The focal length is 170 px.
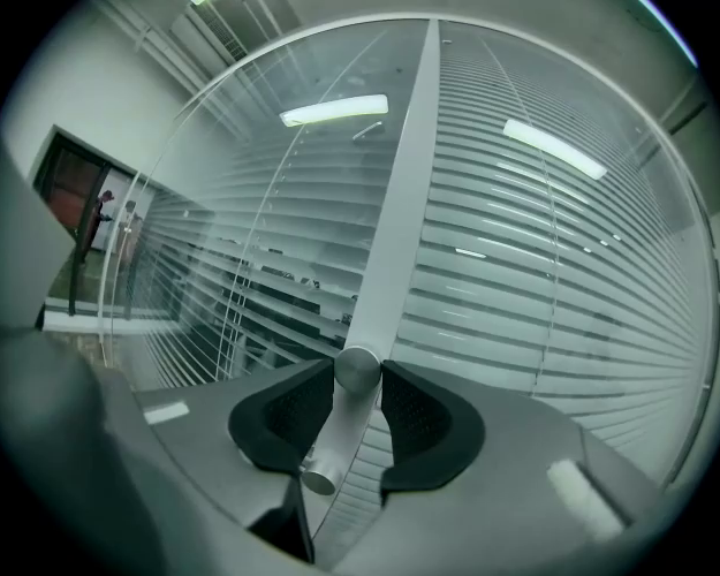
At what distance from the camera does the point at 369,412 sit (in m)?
0.11

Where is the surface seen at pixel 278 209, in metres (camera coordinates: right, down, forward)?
(-0.082, -0.079, 0.156)

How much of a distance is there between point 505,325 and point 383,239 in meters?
0.11

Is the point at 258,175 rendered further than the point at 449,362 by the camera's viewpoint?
Yes

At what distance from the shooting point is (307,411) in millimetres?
74

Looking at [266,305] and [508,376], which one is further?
[266,305]

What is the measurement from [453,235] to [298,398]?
0.443 feet

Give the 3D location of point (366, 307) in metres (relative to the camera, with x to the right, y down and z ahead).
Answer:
(0.005, 0.013, 0.115)

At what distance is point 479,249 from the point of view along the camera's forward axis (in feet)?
0.35

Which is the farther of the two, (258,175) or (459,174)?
(258,175)

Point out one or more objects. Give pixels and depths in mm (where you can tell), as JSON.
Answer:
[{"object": "small metal knob", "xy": [348, 370], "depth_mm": 108}, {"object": "open doorway", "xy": [80, 234]}]

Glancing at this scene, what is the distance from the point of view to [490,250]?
9.6cm

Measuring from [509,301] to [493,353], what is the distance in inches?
1.55

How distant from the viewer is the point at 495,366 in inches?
4.00

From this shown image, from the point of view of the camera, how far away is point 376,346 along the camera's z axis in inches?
4.41

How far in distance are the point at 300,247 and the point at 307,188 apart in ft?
0.20

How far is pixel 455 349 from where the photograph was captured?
0.335 ft

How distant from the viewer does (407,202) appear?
114 mm
